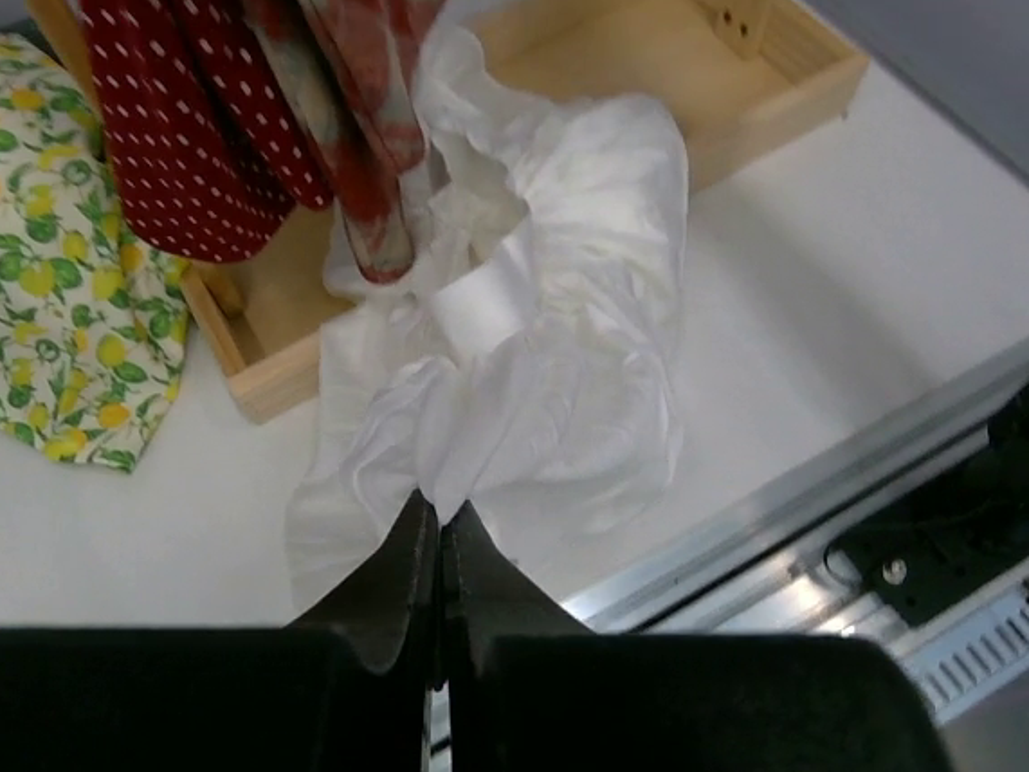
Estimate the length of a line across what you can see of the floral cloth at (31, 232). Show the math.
Real size ≈ 29.9 cm
Edges: (31, 47), (31, 444)
Size in the image = 444 - 47 = 397 px
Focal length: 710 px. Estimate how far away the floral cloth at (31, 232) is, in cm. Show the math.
Distance from the camera = focal length × real size / size in the image = 710 × 29.9 / 397 = 53.5 cm
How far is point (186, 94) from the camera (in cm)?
30.3
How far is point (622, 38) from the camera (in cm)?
66.3
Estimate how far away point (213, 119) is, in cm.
32.0
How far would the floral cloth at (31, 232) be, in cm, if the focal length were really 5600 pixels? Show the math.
Distance from the camera = focal length × real size / size in the image = 5600 × 29.9 / 397 = 421.8 cm
